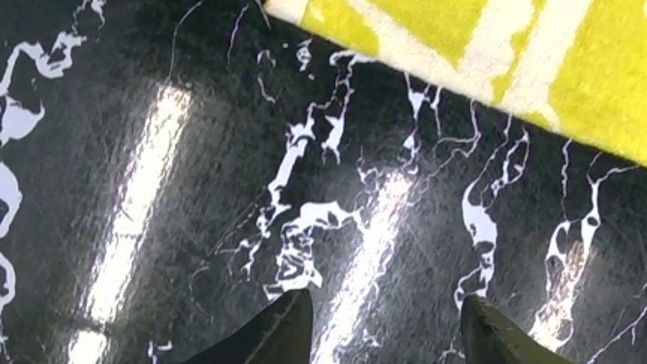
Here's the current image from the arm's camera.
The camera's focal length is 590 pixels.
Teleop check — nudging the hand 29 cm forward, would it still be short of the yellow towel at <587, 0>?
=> nope
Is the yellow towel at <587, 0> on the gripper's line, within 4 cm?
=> nope
